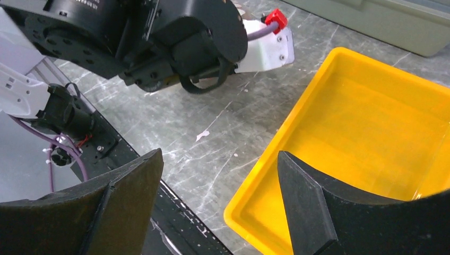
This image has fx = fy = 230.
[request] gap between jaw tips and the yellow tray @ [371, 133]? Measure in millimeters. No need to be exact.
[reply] 376 mm.
